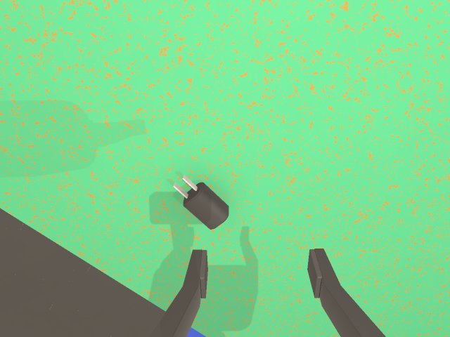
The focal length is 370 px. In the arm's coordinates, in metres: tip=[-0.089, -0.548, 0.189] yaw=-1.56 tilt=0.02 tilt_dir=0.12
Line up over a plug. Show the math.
Plug: pixel (204, 203)
Spot straight below the gripper: (245, 115)
Error right in the image ≈ -0.039 m
Error up in the image ≈ -0.079 m
Image right, in the arm's axes = (cos(yaw), sin(yaw)) = (cos(-1.56), sin(-1.56)) = (0.011, -1.000)
Image up, in the arm's axes = (-sin(yaw), cos(yaw)) = (1.000, 0.011)
Move = error right * image right + error up * image up = -0.039 * (0.011, -1.000) + (-0.079) * (1.000, 0.011) = (-0.079, 0.038) m
Target = tip + move = (-0.089, -0.548) + (-0.079, 0.038) = (-0.168, -0.510) m
Distance to move = sqrt((-0.079)^2 + 0.038^2) = 0.088 m
Already lined up (within 0.02 m)? 0.088 >= 0.02, so no
